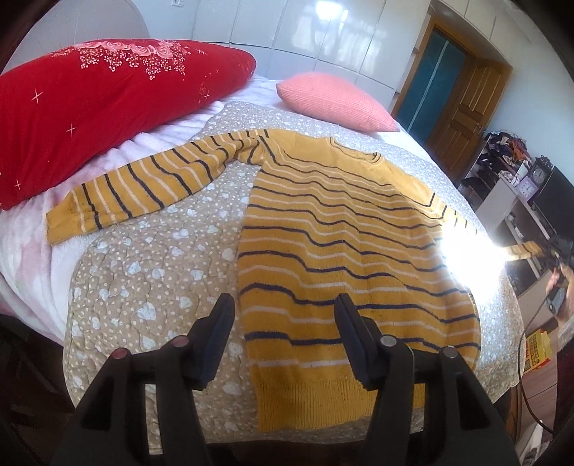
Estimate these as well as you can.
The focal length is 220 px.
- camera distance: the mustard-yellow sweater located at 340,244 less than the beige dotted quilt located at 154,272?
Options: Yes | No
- No
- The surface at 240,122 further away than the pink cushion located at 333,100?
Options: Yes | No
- No
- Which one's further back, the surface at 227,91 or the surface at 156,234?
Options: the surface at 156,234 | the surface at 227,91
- the surface at 227,91
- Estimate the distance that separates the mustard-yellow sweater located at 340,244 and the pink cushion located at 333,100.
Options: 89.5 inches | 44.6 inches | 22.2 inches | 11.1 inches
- 22.2 inches
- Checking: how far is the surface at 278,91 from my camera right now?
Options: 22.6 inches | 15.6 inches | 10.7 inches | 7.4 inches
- 22.6 inches
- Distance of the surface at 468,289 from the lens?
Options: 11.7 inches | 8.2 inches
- 11.7 inches
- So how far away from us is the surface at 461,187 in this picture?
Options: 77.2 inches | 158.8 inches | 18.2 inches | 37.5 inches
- 77.2 inches
